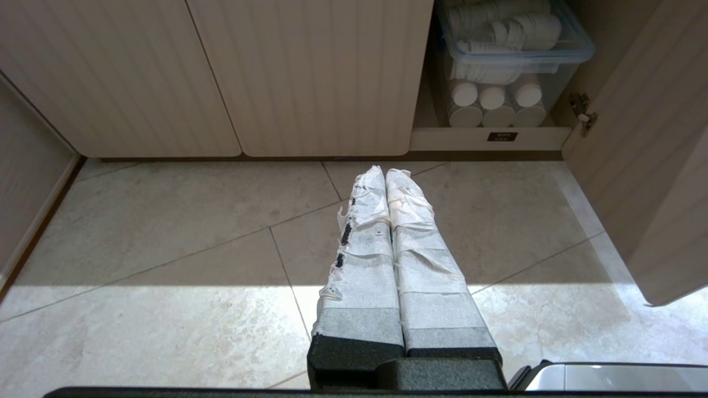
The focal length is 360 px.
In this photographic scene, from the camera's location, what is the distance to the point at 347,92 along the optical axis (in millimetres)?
761

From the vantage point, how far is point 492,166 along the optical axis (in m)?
0.98

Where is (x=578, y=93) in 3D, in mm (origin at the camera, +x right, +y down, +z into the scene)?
(532, -269, 859)

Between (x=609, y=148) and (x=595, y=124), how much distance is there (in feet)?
0.23

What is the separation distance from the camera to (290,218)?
0.89 m

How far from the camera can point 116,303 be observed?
76.0 cm

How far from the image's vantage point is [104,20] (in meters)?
0.62

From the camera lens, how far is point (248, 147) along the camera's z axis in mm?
901

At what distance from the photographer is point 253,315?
29.43 inches

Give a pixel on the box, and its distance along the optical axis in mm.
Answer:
(511, 55), 749 mm

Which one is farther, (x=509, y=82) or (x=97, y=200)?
(x=97, y=200)

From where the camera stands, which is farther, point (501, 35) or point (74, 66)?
point (501, 35)

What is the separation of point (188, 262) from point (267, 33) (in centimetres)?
51.9

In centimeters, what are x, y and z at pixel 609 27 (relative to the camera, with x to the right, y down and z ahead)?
(52.7, -37.3, 74.7)

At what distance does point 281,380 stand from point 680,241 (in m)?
0.75

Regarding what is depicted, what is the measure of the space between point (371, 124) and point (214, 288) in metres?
0.51

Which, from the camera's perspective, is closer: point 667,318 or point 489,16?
point 667,318

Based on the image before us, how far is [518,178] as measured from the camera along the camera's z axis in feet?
3.14
